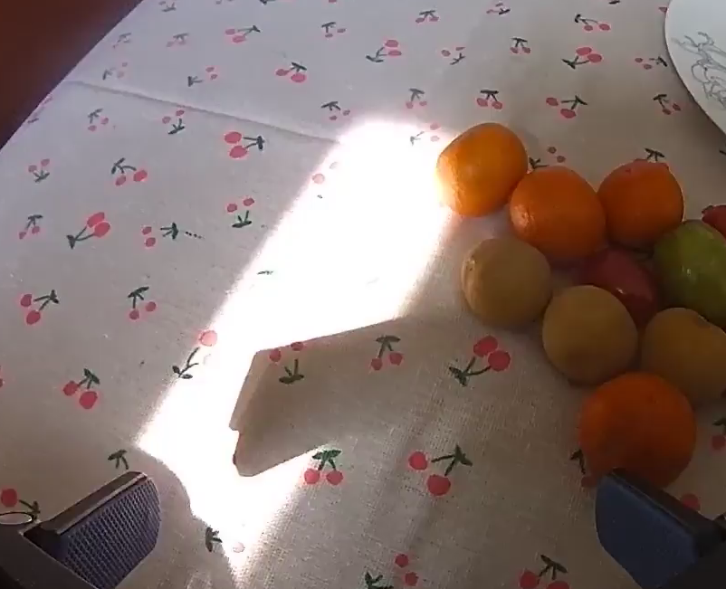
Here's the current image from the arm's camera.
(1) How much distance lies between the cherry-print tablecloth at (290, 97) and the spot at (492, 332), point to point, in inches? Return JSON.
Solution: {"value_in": 5.3}
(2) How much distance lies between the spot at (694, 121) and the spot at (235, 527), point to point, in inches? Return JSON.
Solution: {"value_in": 8.9}
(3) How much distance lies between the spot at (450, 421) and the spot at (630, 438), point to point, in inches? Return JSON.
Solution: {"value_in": 2.1}
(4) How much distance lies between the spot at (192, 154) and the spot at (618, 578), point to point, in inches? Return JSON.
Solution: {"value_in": 8.4}
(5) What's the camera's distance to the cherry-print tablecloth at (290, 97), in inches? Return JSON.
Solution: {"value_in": 10.7}
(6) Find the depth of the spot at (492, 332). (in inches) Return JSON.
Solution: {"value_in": 8.0}
